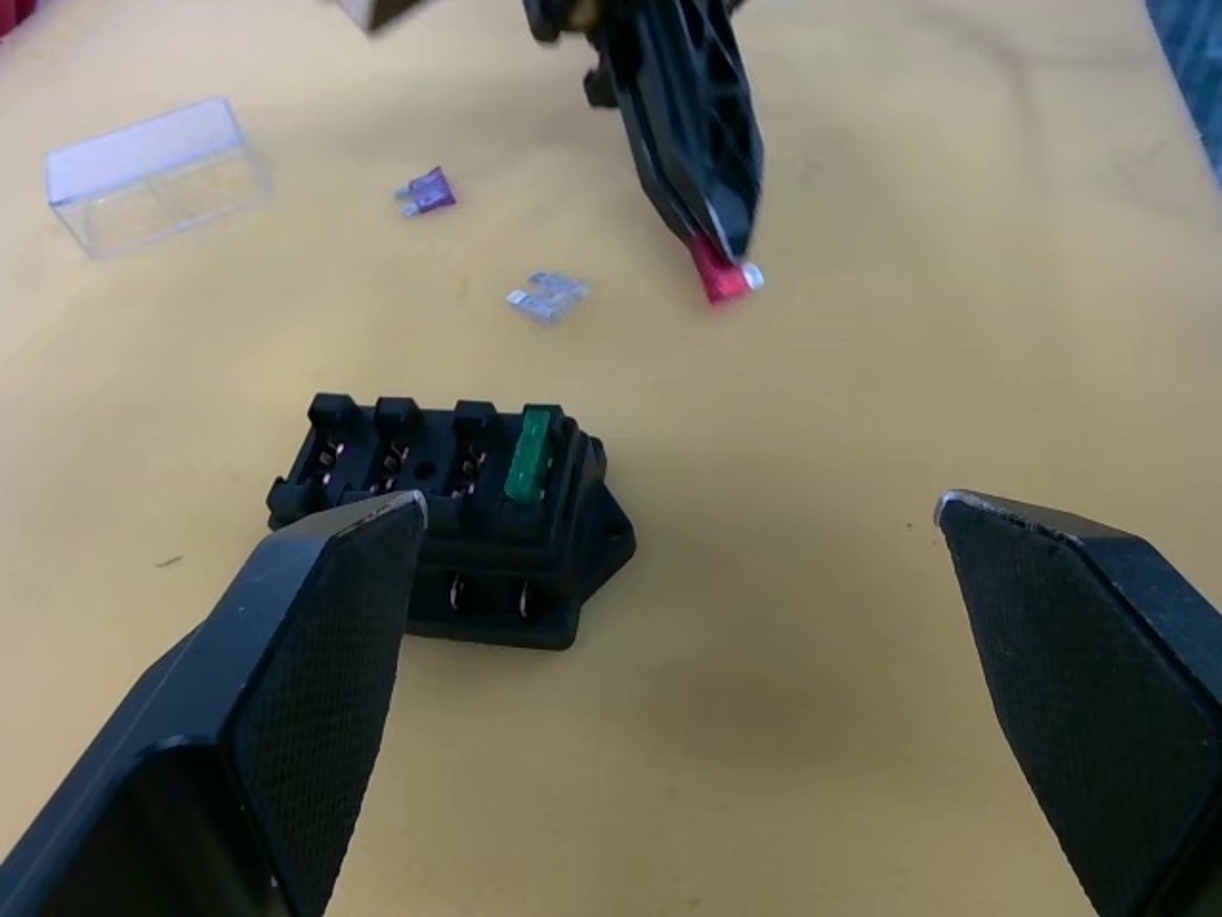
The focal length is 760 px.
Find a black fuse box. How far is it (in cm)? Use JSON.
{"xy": [527, 526], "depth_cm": 14.0}
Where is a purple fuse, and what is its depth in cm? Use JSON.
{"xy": [426, 191], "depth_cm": 26.1}
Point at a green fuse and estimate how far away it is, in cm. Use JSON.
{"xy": [524, 482], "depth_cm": 14.1}
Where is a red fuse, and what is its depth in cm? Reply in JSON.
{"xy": [722, 277], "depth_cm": 20.6}
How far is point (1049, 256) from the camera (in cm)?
21.7
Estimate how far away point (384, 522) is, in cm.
8.8
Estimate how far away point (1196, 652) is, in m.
0.062
